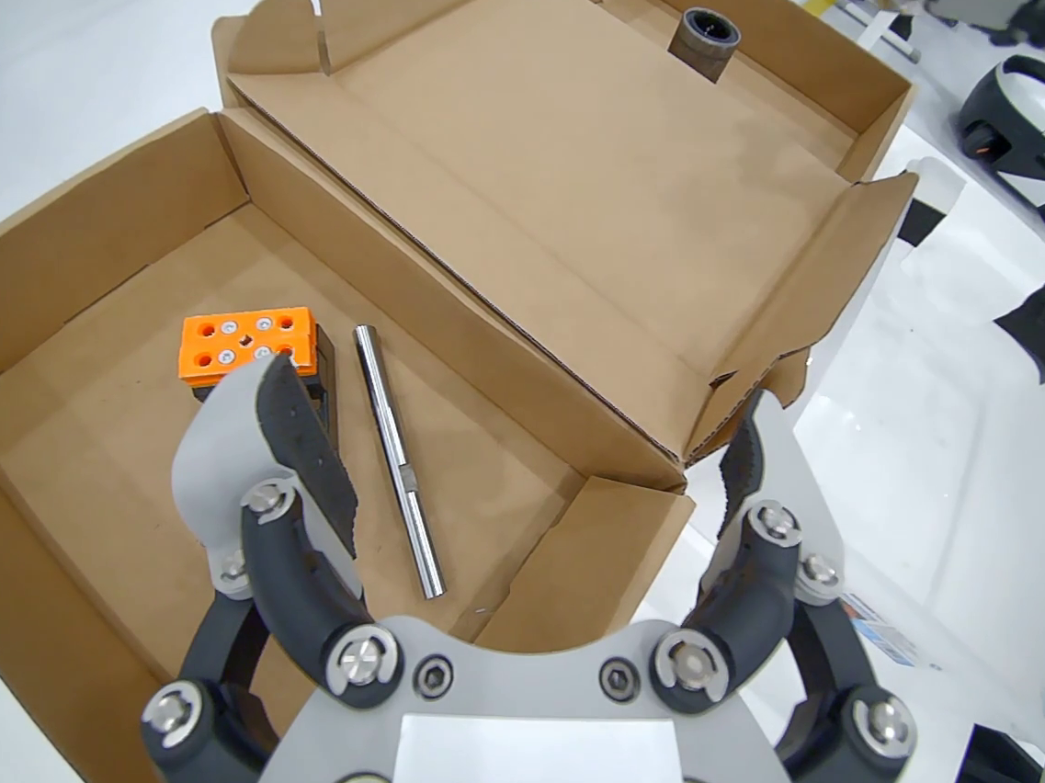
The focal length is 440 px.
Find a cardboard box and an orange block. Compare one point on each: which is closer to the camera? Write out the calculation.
Cardboard box: at (655, 235), depth ≈ 26.4 cm
Orange block: at (214, 343), depth ≈ 19.8 cm
Depths: 19.8 < 26.4
Closer to the camera: orange block
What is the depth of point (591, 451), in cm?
22.8
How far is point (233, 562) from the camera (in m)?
0.078
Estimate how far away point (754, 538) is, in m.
0.080
